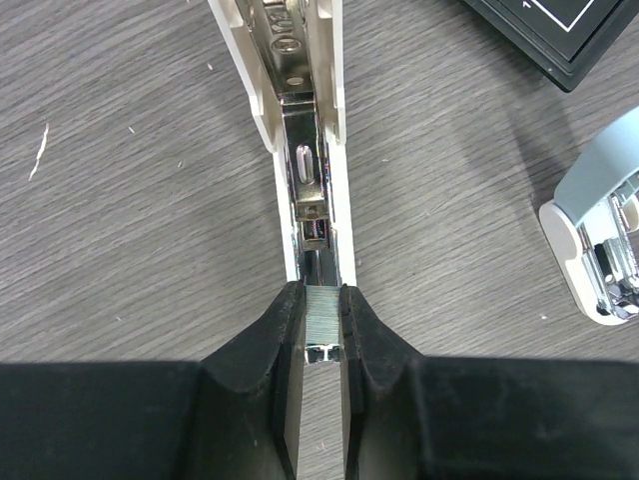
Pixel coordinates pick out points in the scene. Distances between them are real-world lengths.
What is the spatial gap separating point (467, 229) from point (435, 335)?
0.051 m

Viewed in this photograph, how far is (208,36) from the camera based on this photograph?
17.6 cm

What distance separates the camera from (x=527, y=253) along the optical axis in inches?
7.42

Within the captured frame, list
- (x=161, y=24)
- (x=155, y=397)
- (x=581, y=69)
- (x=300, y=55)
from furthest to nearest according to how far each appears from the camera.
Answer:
1. (x=161, y=24)
2. (x=581, y=69)
3. (x=300, y=55)
4. (x=155, y=397)

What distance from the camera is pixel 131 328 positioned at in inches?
7.89

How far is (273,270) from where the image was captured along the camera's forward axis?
19.4cm

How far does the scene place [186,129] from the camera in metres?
0.183

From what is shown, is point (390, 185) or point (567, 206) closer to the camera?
point (567, 206)

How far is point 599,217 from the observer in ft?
0.536

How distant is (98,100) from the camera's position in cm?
18.2

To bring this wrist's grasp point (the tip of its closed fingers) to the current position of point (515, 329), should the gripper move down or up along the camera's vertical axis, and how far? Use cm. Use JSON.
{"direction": "down", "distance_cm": 2.2}

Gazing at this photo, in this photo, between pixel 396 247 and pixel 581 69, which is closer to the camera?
pixel 581 69

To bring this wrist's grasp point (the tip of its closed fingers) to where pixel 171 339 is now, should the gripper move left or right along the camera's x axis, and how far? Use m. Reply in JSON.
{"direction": "left", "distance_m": 0.069}

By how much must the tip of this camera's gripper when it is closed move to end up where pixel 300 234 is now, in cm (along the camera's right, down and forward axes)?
(-0.8, -2.1, 1.2)

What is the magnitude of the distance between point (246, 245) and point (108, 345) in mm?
82

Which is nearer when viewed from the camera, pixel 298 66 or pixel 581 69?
pixel 298 66

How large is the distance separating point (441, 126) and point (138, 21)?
0.432ft

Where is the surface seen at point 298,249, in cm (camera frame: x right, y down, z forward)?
(-0.8, 0.4, 16.5)

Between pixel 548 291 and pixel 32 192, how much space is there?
0.766 ft

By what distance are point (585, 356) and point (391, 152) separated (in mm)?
131

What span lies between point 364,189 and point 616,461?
0.161m

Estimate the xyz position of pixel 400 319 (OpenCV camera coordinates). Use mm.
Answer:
(37, 36, 196)

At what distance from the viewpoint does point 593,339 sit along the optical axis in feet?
0.639

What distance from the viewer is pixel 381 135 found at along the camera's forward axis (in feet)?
0.595

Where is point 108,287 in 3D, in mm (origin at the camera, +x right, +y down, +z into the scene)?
(-96, 22, 197)

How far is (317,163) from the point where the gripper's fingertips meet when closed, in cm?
4.5

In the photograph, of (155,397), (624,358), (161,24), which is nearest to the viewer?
(155,397)
